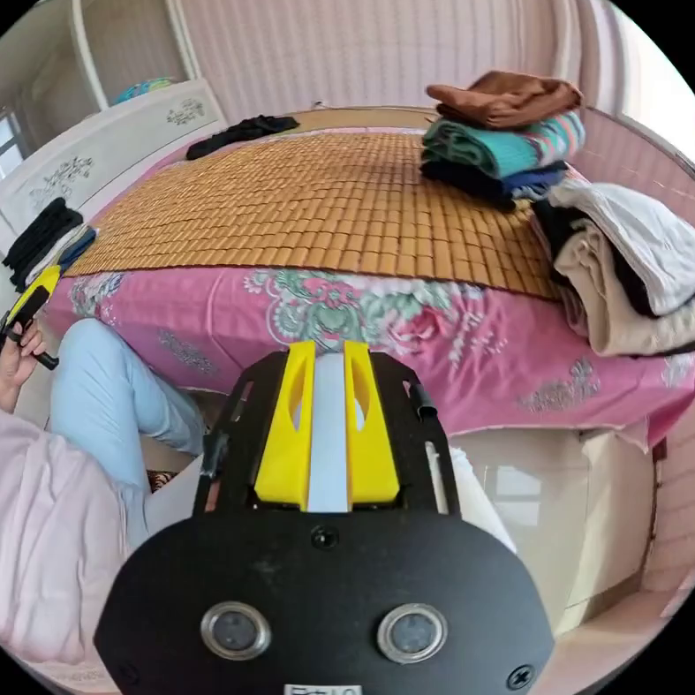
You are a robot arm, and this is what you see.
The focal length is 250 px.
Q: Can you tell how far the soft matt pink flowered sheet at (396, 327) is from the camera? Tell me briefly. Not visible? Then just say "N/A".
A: About 10.6 inches from the camera.
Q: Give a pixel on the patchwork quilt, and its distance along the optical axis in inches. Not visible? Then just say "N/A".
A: N/A
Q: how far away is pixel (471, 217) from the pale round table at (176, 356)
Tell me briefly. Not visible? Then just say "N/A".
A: N/A
